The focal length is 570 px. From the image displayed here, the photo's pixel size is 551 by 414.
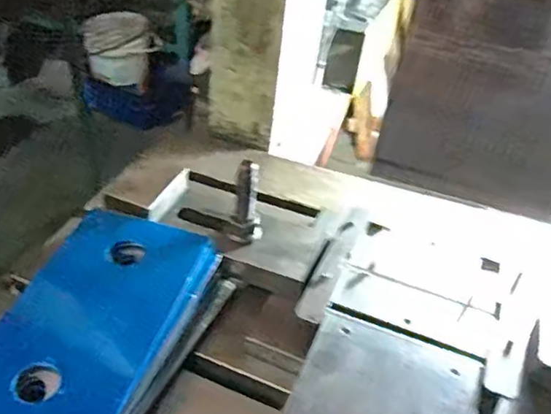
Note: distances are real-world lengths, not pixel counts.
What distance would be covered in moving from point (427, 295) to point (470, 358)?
0.279 ft

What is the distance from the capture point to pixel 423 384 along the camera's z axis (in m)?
0.51

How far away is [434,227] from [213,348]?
1.074 ft

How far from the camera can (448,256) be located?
2.165 ft

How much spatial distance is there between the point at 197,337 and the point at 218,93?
439 mm

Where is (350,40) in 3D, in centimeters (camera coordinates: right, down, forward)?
(13.9, -32.3, 117.6)

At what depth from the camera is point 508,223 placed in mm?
801

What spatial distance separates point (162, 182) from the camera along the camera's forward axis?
0.66 meters

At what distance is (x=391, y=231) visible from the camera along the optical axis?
0.69m

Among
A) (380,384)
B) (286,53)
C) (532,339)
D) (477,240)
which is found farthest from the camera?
(286,53)

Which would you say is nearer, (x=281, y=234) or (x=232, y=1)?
(x=281, y=234)

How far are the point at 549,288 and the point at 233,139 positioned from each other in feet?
1.65

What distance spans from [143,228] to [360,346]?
0.817ft

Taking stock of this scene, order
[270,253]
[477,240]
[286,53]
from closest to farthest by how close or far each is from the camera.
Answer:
[270,253] < [477,240] < [286,53]

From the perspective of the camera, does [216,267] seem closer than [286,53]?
Yes

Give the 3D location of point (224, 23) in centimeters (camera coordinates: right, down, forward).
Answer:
(-7.6, -25.6, 81.8)

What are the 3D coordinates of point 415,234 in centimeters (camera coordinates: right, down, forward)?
(15.8, 3.4, 68.9)

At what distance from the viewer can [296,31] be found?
2.792 ft

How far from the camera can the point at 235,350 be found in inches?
22.63

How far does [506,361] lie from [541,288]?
0.12 metres

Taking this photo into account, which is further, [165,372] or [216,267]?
[216,267]

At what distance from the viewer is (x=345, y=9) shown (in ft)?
3.74

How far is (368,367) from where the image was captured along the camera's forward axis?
521 millimetres
